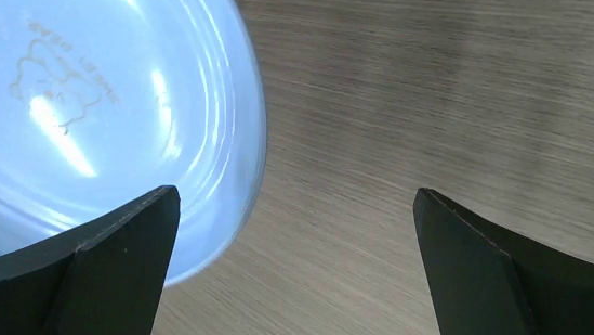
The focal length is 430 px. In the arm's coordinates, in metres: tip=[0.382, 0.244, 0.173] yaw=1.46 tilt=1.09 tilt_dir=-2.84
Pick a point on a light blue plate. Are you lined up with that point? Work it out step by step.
Light blue plate: at (107, 76)
Where the gripper would land if lowered straight down: (438, 188)
Gap right in the image ≈ -0.070 m
Gap up in the image ≈ 0.044 m
Image right, in the arm's axes = (cos(yaw), sin(yaw)) = (cos(1.46), sin(1.46)) = (0.111, 0.994)
Image up, in the arm's axes = (-sin(yaw), cos(yaw)) = (-0.994, 0.111)
Move = gap right × image right + gap up × image up = -0.070 × (0.111, 0.994) + 0.044 × (-0.994, 0.111) = (-0.052, -0.065) m
New position = tip + move = (0.382, 0.244) + (-0.052, -0.065) = (0.330, 0.179) m
Length of the move = √((-0.052)² + (-0.065)²) = 0.083 m
Lined up (within 0.02 m)? 0.083 ≥ 0.02, so no
